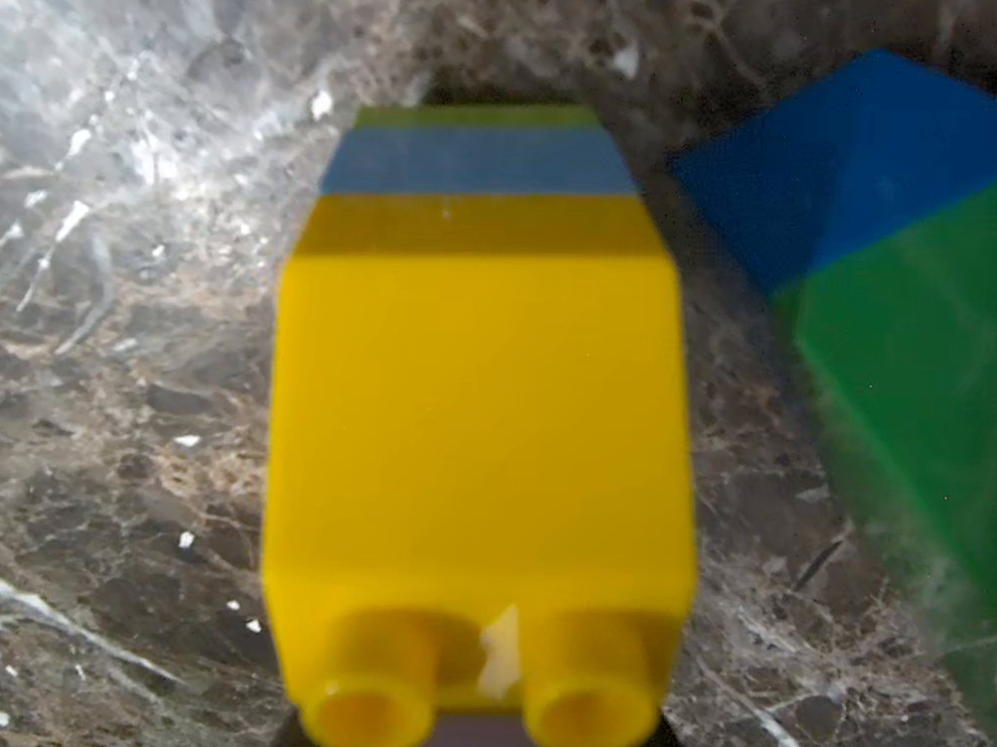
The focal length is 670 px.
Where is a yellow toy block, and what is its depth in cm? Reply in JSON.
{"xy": [476, 530], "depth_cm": 5.0}
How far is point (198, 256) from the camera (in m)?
0.11
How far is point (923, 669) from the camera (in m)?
0.17
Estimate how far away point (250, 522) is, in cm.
14.3
